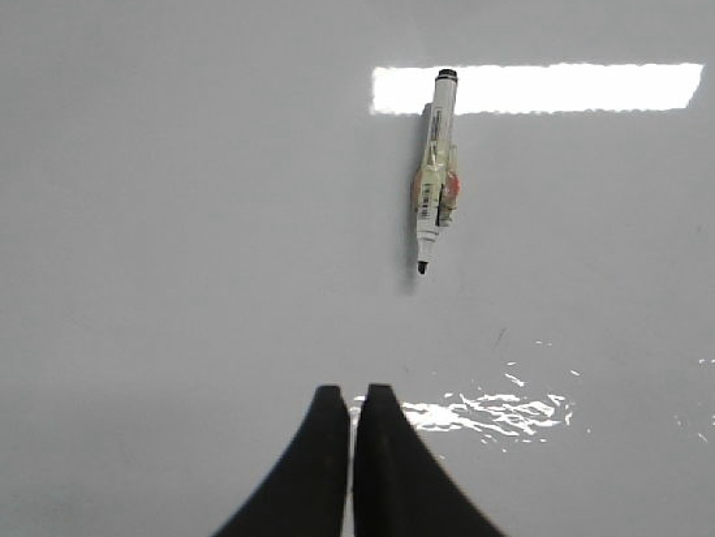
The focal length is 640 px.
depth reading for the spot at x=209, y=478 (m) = 0.378
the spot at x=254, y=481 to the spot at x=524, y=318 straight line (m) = 0.194
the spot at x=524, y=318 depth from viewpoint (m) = 0.415
